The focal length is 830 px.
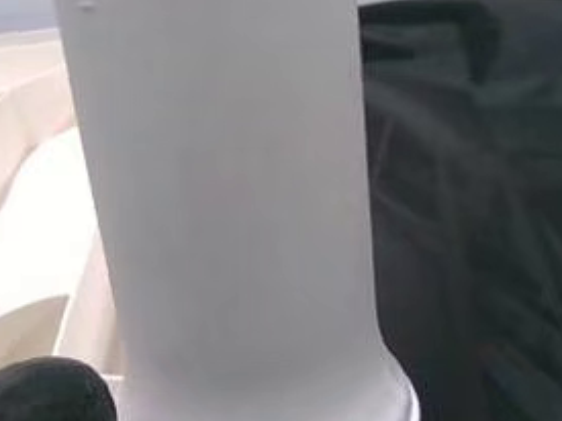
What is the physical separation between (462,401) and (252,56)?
120mm

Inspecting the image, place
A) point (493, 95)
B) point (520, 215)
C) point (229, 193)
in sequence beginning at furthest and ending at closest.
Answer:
point (493, 95)
point (520, 215)
point (229, 193)

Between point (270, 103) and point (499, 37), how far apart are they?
42.4 cm

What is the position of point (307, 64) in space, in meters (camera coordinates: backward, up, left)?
(-0.091, 0.015, -0.003)

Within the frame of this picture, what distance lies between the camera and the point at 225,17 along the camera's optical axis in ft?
0.280

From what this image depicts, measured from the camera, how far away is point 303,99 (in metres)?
0.092

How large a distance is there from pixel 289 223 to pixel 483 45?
41.3 centimetres

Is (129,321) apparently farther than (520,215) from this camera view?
No

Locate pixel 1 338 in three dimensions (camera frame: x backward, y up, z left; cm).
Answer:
(-18.2, -2.8, 6.2)

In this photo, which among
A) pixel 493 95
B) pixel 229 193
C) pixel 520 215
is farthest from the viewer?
pixel 493 95

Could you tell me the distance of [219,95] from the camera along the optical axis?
0.088 metres

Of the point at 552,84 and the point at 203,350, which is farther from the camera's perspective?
the point at 552,84

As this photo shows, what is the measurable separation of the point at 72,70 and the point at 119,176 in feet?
0.042

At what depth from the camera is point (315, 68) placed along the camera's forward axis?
9.2cm

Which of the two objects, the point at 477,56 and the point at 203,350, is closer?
the point at 203,350

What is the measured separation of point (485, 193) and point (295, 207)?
203 mm

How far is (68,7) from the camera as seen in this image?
3.56 inches

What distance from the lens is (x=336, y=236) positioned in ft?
0.327

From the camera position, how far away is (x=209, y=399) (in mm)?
102

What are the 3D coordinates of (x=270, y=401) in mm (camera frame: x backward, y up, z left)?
(-102, -24, 1)

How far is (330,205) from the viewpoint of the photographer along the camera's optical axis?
98 mm

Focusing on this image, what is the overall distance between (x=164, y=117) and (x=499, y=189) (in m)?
0.217

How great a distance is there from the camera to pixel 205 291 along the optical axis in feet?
0.315
